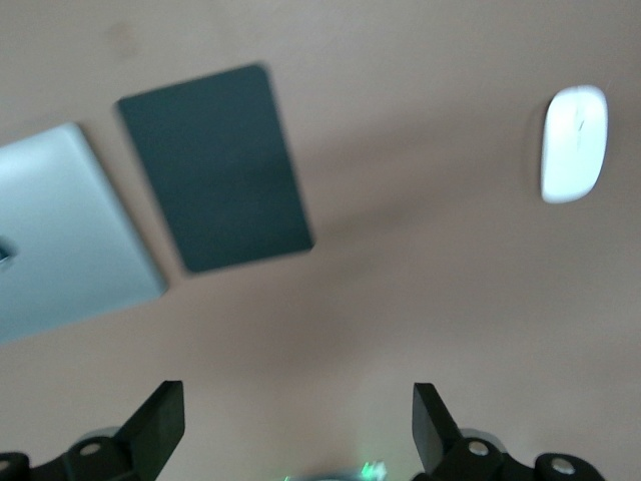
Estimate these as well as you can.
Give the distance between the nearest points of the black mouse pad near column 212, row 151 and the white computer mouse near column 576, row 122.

26cm.

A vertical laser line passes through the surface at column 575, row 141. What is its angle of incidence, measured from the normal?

4°.

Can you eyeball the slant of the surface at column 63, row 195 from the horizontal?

1°.

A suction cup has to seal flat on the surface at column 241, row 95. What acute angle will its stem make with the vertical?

0°.

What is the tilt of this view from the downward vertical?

23°.

